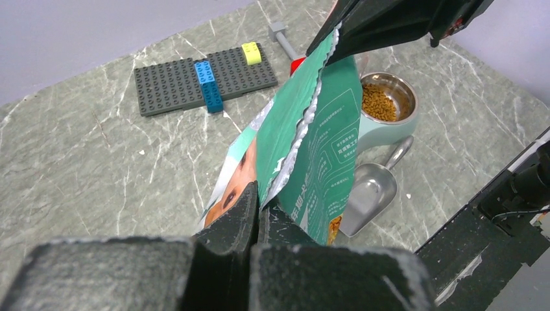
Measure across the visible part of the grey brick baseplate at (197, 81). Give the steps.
Physical size ≈ 28.5 cm
Edge pixels: (138, 94), (270, 66)
Size in the image = √((270 − 138)² + (94 − 66)²) = 135 px
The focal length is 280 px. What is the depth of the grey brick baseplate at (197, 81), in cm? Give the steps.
Distance from the camera = focal length × physical size / size in the image = 280 × 28.5 / 135 = 59.1 cm
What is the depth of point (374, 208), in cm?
49.0
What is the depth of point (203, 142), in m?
0.546
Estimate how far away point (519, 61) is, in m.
0.655
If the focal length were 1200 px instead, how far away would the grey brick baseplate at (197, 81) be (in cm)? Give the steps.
Distance from the camera = focal length × physical size / size in the image = 1200 × 28.5 / 135 = 253.3 cm
